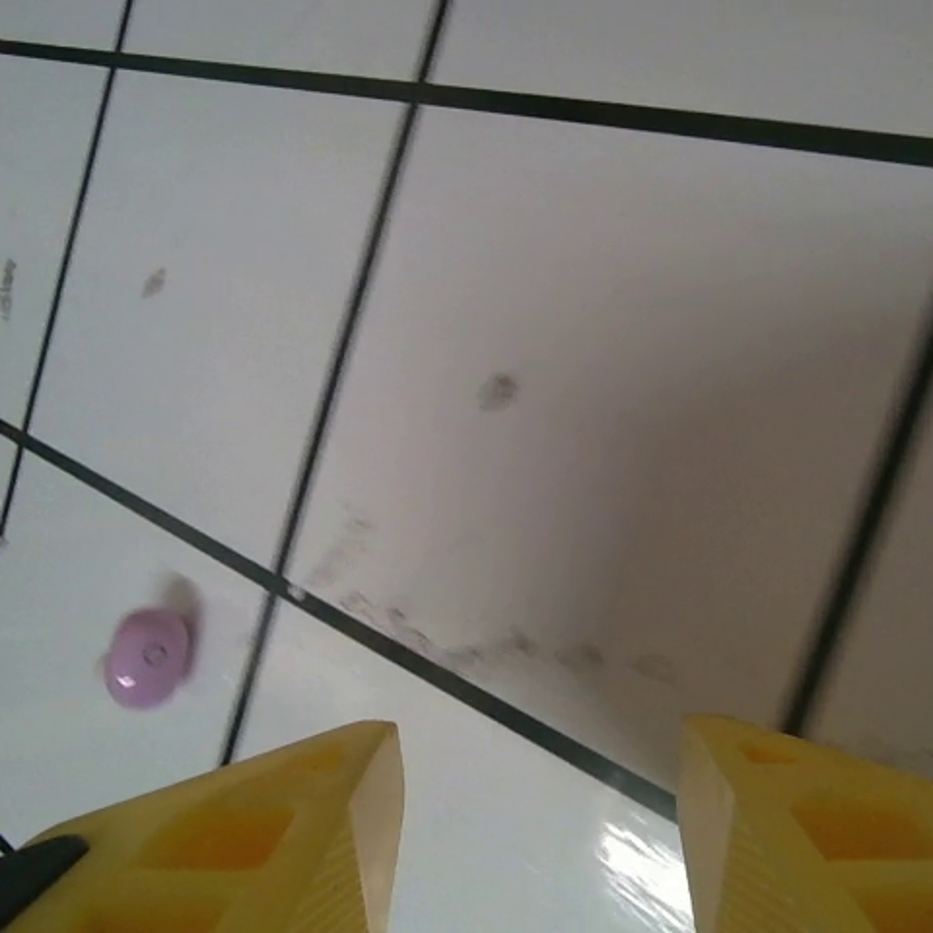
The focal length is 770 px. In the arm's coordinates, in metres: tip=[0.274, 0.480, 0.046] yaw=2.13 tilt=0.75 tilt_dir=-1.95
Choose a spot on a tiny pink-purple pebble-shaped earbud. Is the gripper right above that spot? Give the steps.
Tiny pink-purple pebble-shaped earbud: pixel (148, 656)
Spot straight below the gripper: (632, 714)
Error right in the image: about -0.102 m
Error up in the image: about 0.006 m
Image right, in the arm's axes = (cos(yaw), sin(yaw)) = (cos(2.13), sin(2.13)) = (-0.531, 0.848)
Image up, in the arm's axes = (-sin(yaw), cos(yaw)) = (-0.848, -0.531)
Move = error right * image right + error up * image up = -0.102 * (-0.531, 0.848) + 0.006 * (-0.848, -0.531) = (0.049, -0.090) m
Goal = tip + move = (0.274, 0.480) + (0.049, -0.090) = (0.323, 0.390) m
Length of the move = sqrt(0.049^2 + (-0.090)^2) = 0.102 m
Lined up (within 0.02 m)? 0.102 >= 0.02, so no
